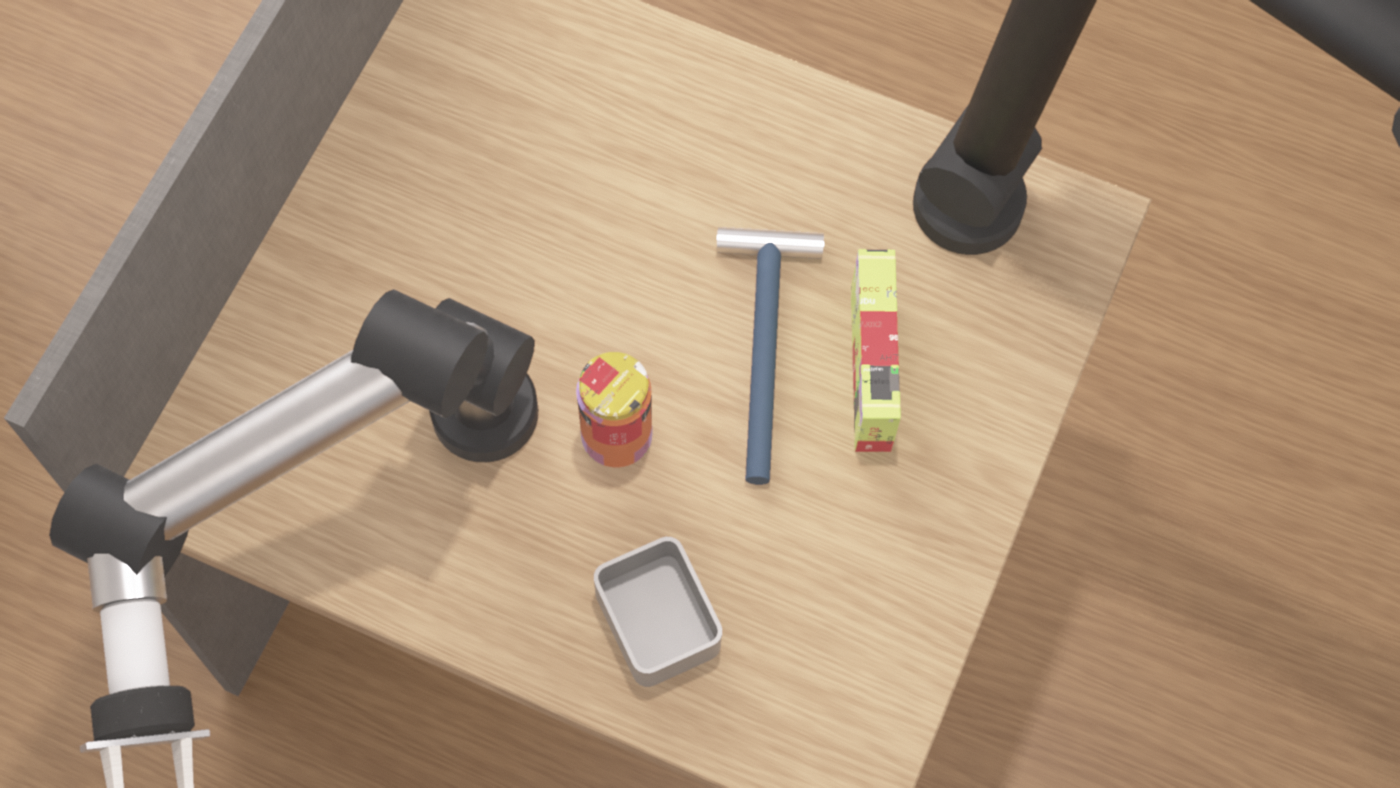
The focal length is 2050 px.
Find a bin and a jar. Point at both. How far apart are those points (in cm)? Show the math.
Bin: pixel (658, 611), depth ≈ 199.2 cm
Jar: pixel (615, 409), depth ≈ 192.4 cm
Difference in the image plane ≈ 20.1 cm
Depth difference = 199.2 - 192.4 = 6.8 cm
Distance = √(difference in the image plane² + depth difference²) = √(20.1² + 6.8²) = 21.2 cm
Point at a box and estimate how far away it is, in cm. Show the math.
Position in the image: (875, 351)
Edges: (873, 250), (878, 451)
Apparent size = √((878 - 873)² + (451 - 250)²) = 201 px
Physical size ≈ 20.0 cm
Distance from the camera = focal length · physical size / apparent size = 2050 · 20.0 / 201 = 204.0 cm
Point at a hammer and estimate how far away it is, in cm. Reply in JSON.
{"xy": [765, 328], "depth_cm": 208.3}
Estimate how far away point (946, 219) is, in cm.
212.2
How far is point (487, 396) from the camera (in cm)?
189.8
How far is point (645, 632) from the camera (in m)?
1.983
